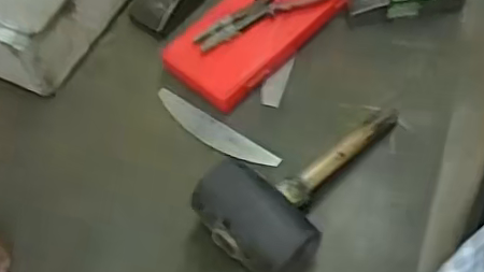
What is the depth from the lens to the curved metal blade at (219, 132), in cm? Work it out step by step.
Opposite edges: (157, 92), (278, 166)
Physical size across the line of sight ≈ 15.1 cm
Apparent size = sqrt((278 - 157)^2 + (166 - 92)^2) = 142 px
Focal length ≈ 620 px
Distance from the camera = focal length * physical size / apparent size = 620 * 15.1 / 142 = 65.9 cm
